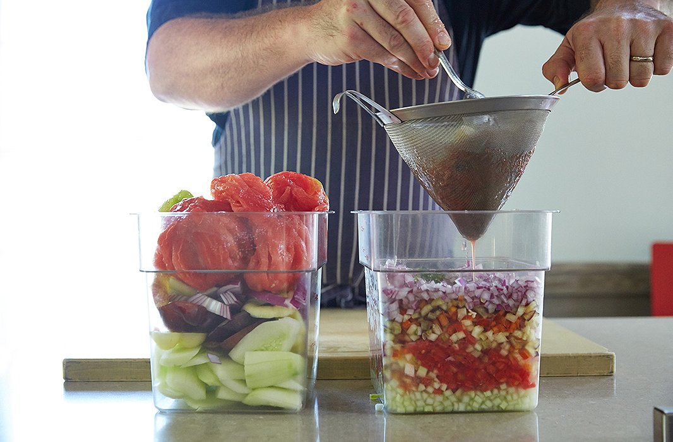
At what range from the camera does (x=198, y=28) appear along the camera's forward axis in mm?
1233

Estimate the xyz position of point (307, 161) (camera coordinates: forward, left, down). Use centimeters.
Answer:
(136, 6, -12)

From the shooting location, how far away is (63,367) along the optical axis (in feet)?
2.63

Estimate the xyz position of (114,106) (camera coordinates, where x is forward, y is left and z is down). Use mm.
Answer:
(2473, 829, -428)

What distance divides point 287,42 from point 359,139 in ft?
1.22

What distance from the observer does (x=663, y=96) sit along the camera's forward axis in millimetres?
2488

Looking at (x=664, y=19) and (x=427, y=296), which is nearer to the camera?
(x=427, y=296)

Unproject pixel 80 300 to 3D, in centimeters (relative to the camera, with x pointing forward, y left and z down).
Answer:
(248, 96, 30)

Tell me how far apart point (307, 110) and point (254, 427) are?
85 centimetres

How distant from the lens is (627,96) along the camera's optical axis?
8.16 ft

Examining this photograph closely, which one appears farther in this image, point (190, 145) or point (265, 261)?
point (190, 145)

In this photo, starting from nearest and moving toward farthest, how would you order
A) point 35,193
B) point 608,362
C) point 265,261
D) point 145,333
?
point 265,261 → point 608,362 → point 145,333 → point 35,193

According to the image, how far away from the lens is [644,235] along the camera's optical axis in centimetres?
254

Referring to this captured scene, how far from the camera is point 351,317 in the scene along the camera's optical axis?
109cm

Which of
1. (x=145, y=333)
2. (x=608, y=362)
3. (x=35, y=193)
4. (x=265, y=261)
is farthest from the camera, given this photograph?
(x=35, y=193)

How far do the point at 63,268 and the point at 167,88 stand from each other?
143cm

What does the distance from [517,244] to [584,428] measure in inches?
7.1

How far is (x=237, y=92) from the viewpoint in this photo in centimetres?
122

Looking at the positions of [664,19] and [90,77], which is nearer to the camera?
[664,19]

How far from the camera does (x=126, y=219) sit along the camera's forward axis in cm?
243

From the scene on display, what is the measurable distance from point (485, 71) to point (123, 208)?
1452 millimetres

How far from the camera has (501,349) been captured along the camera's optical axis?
0.63 m

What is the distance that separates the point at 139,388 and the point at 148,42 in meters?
0.79
